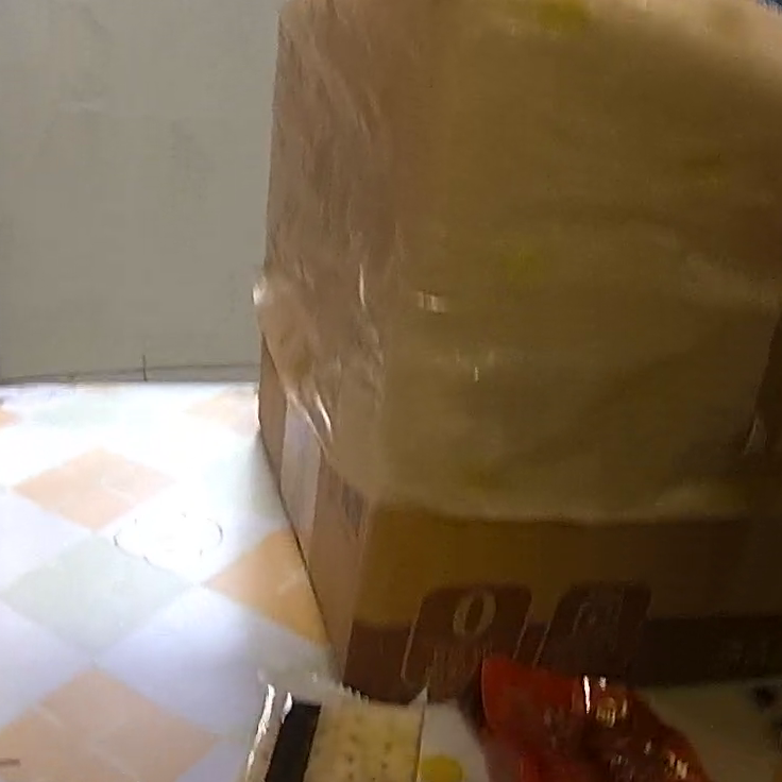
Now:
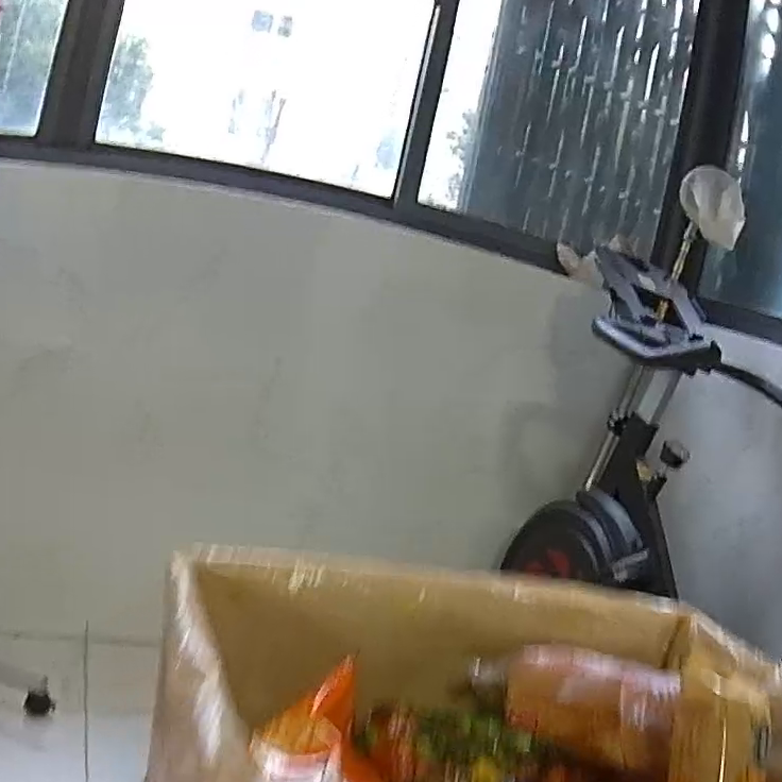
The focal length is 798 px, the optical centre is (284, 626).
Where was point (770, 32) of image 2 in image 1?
out of view
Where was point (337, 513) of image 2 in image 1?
hidden
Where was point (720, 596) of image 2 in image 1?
out of view
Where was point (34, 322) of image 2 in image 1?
[54, 61]
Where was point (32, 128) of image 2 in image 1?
out of view
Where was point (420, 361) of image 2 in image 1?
hidden
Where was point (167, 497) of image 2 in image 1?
[213, 214]
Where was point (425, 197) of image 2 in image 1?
out of view
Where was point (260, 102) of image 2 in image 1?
out of view
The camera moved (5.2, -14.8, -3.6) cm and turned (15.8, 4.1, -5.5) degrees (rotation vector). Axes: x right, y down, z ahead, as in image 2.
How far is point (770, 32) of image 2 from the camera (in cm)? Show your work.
Match in image 1: out of view, so can't triangulate
Estimated depth ≈ 129.8 cm
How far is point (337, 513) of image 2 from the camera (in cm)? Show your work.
Match in image 1: hidden, so can't triangulate
Estimated depth ≈ 171.7 cm
